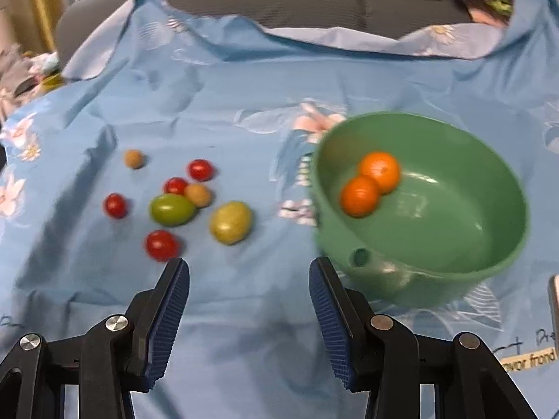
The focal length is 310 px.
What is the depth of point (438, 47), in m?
0.500
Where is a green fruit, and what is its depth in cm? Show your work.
Location: (174, 209)
Opposite edges: (149, 210), (197, 210)
Size in the image = 197 - 149 = 48 px
Real size ≈ 4.9 cm
Depth = focal length × real size / size in the image = 310 × 4.9 / 48 = 31.6 cm
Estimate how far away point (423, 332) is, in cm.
19.9
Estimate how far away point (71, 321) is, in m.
0.203
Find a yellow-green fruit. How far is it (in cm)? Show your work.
Location: (231, 222)
Opposite edges: (211, 233), (252, 212)
Size in the image = √((252 - 211)² + (233 - 212)²) = 46 px
Real size ≈ 4.2 cm
Depth = focal length × real size / size in the image = 310 × 4.2 / 46 = 28.3 cm
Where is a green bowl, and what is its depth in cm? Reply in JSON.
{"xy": [473, 242], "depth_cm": 24.4}
